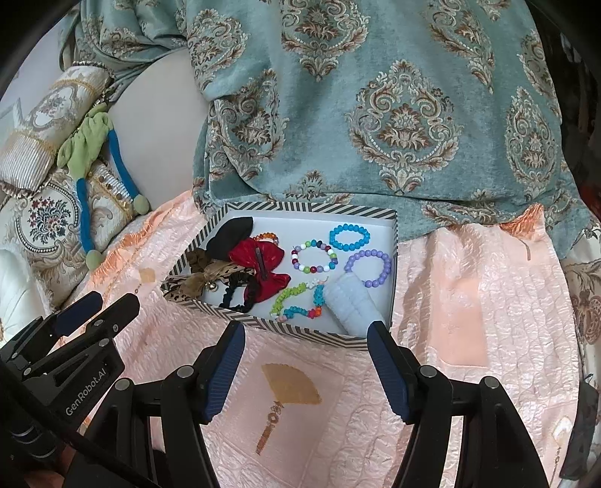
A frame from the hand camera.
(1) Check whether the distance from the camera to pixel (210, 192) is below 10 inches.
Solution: No.
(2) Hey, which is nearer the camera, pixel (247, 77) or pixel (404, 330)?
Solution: Pixel (404, 330) is nearer.
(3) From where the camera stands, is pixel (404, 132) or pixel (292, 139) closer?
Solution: It looks like pixel (404, 132) is nearer.
